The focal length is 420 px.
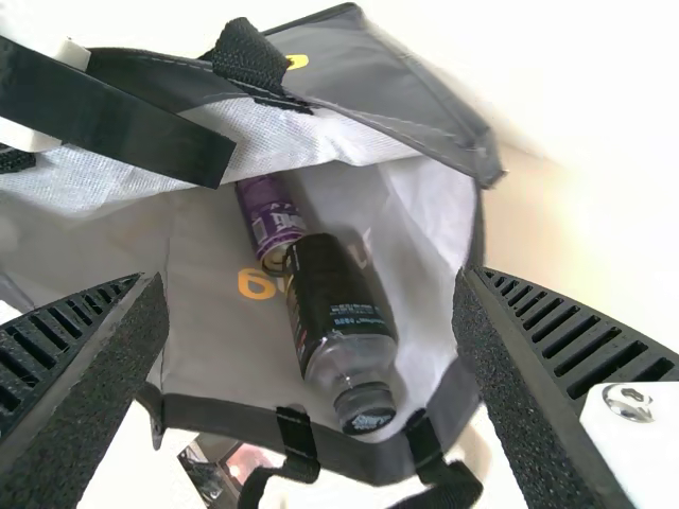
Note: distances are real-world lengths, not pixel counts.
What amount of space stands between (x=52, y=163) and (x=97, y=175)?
0.016m

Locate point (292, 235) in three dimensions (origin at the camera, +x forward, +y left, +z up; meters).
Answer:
(0.387, 0.044, 0.017)

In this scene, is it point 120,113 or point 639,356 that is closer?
point 639,356

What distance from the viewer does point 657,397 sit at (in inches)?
2.39

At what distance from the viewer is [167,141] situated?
6.04 inches

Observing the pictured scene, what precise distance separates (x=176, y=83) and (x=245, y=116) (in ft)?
0.092

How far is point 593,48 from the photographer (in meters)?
0.300

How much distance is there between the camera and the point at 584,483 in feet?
0.176

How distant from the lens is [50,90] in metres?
0.130

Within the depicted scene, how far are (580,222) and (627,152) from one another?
6.7cm

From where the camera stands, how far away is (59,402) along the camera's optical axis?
66 mm

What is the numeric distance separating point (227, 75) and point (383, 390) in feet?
0.718

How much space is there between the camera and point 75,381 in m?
0.072

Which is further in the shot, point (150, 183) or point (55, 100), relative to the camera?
point (150, 183)

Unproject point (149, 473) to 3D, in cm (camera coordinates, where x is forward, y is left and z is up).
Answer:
(35.1, 16.3, -18.7)

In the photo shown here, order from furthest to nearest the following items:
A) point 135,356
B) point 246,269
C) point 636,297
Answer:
point 246,269, point 636,297, point 135,356

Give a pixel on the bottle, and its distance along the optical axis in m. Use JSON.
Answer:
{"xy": [341, 312], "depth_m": 0.306}

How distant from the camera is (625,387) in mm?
63

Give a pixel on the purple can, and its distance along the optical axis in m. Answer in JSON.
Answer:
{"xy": [270, 217], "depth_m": 0.405}
